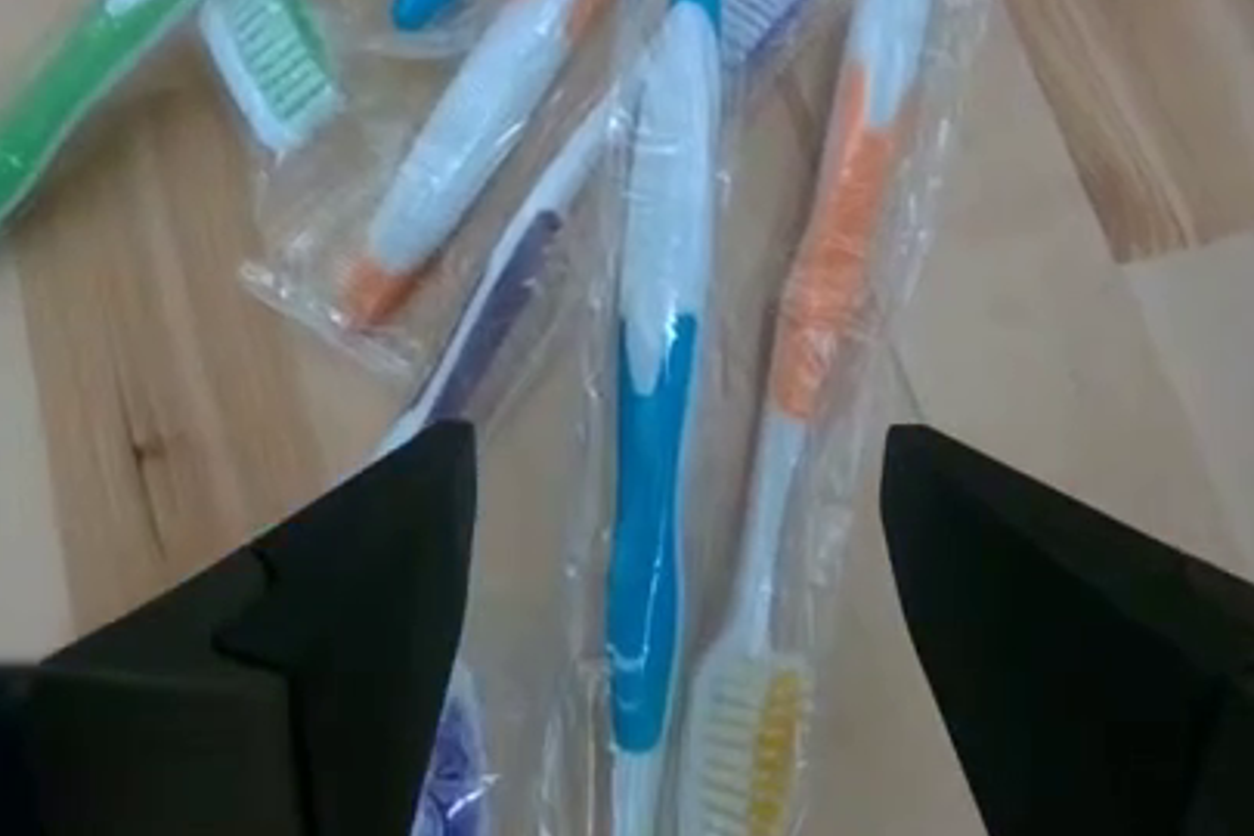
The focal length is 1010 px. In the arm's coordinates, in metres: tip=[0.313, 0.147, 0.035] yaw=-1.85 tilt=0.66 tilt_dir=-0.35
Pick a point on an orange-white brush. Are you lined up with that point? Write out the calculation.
Orange-white brush: pixel (837, 320)
Spot straight below the gripper: (646, 495)
Gap right in the picture: about 0.032 m
Gap up in the picture: about 0.029 m
Picture right, in the arm's axes = (cos(yaw), sin(yaw)) = (cos(-1.85), sin(-1.85)) = (-0.276, -0.961)
Picture up, in the arm's axes = (-sin(yaw), cos(yaw)) = (0.961, -0.276)
Move = gap right * picture right + gap up * picture up = 0.032 * (-0.276, -0.961) + 0.029 * (0.961, -0.276) = (0.019, -0.039) m
Goal = tip + move = (0.313, 0.147) + (0.019, -0.039) = (0.332, 0.108) m
Length of the move = sqrt(0.019^2 + (-0.039)^2) = 0.043 m
Lined up (within 0.02 m)? 0.043 >= 0.02, so no
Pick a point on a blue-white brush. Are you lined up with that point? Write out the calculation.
Blue-white brush: pixel (648, 351)
Spot straight below the gripper: (646, 495)
Gap right in the picture: about 0.000 m
Gap up in the picture: about 0.021 m
Picture right, in the arm's axes = (cos(yaw), sin(yaw)) = (cos(-1.85), sin(-1.85)) = (-0.276, -0.961)
Picture up, in the arm's axes = (-sin(yaw), cos(yaw)) = (0.961, -0.276)
Move = gap right * picture right + gap up * picture up = 0.000 * (-0.276, -0.961) + 0.021 * (0.961, -0.276) = (0.020, -0.006) m
Goal = tip + move = (0.313, 0.147) + (0.020, -0.006) = (0.333, 0.141) m
Length of the move = sqrt(0.020^2 + (-0.006)^2) = 0.021 m
Lined up (within 0.02 m)? 0.021 >= 0.02, so no
